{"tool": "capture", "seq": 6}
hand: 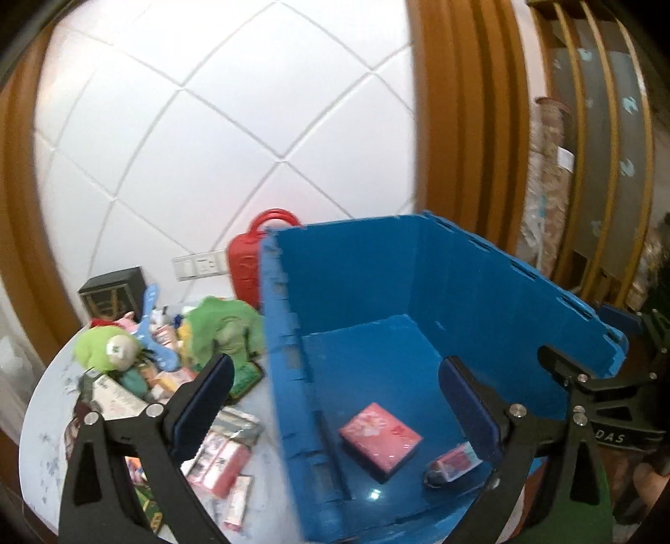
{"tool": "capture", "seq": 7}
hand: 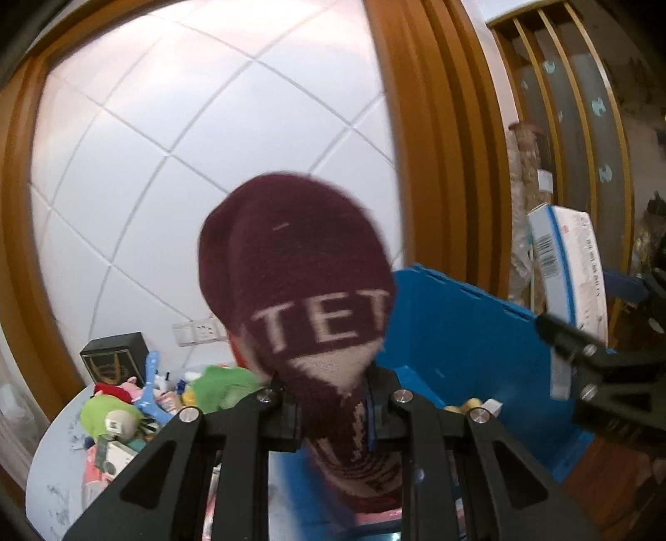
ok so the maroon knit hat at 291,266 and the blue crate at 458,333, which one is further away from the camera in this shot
the blue crate
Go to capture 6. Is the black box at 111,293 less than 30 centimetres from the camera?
no
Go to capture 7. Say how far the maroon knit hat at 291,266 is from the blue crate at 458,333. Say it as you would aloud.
fifty-two centimetres
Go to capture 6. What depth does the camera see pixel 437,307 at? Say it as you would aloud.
fifty-eight centimetres
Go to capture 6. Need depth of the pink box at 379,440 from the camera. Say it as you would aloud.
thirty-six centimetres
